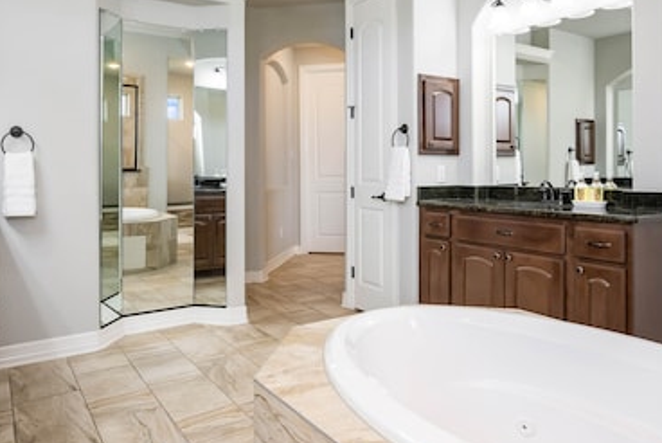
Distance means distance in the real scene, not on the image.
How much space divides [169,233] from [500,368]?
249 cm

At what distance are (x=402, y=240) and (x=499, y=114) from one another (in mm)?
1147

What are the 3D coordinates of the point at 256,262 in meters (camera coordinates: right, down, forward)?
(-0.76, 0.38, 5.11)

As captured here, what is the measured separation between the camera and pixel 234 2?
3.48m

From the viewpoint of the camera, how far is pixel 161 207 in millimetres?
3557

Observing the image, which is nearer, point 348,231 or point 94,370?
point 94,370

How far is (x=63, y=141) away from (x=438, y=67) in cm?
254

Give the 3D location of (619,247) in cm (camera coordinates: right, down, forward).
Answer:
(134, 11, 243)

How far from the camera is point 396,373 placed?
1.87 meters

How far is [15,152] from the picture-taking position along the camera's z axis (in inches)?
107

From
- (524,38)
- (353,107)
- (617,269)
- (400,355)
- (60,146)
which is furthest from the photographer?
(353,107)

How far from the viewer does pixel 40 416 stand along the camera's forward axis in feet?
7.68

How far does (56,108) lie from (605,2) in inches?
129

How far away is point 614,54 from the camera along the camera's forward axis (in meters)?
2.90

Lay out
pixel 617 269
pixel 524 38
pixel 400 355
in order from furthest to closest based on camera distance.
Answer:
1. pixel 524 38
2. pixel 617 269
3. pixel 400 355

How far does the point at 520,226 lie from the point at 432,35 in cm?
154

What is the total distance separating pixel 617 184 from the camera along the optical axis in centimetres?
300

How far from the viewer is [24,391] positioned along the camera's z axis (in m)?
2.57

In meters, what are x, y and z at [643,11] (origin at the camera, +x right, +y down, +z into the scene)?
(1.66, -1.12, 2.63)

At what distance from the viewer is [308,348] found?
1629 millimetres

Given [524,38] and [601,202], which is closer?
[601,202]

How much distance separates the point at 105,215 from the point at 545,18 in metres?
3.14

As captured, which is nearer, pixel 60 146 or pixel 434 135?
pixel 60 146
